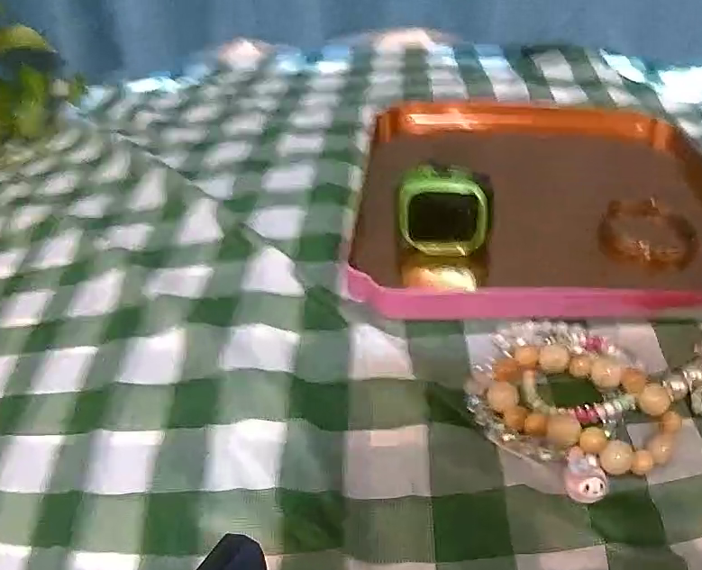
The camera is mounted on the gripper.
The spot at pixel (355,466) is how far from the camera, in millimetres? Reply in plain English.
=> Looking through the camera, the spot at pixel (355,466) is about 198 millimetres away.
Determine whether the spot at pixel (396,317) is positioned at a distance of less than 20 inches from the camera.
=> yes
